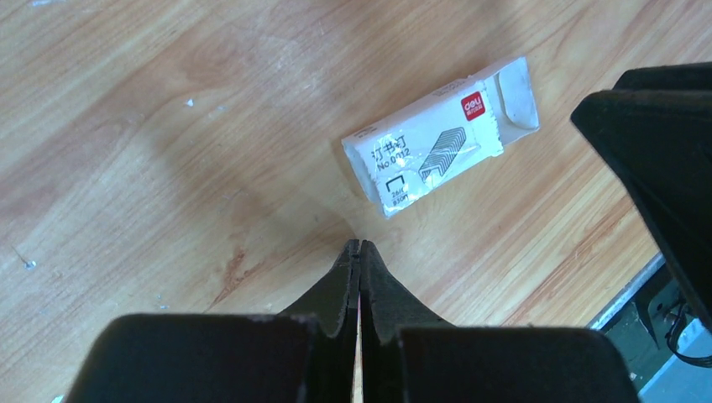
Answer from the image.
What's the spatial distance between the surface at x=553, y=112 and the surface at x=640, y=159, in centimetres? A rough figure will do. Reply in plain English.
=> Taking depth into account, the surface at x=553, y=112 and the surface at x=640, y=159 are 7cm apart.
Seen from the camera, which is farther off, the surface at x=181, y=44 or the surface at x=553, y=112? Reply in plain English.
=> Given the surface at x=181, y=44 and the surface at x=553, y=112, the farther one from the lens is the surface at x=553, y=112.
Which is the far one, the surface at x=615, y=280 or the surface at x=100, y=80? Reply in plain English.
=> Between the surface at x=615, y=280 and the surface at x=100, y=80, the more distant from the lens is the surface at x=615, y=280.
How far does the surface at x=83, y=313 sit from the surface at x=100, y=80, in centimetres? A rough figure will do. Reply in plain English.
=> Measured point to point, the surface at x=100, y=80 and the surface at x=83, y=313 are 8cm apart.
